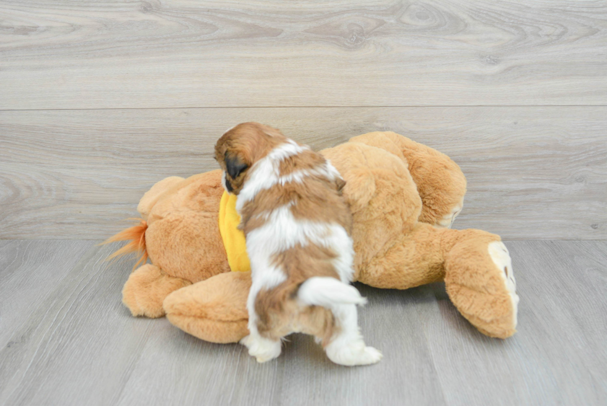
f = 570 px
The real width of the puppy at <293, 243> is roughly 0.11m.
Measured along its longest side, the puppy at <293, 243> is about 0.27m.
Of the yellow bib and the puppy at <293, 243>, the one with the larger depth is the yellow bib.
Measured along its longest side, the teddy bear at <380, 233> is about 0.47m.
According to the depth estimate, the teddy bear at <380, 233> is 0.69m from the camera.
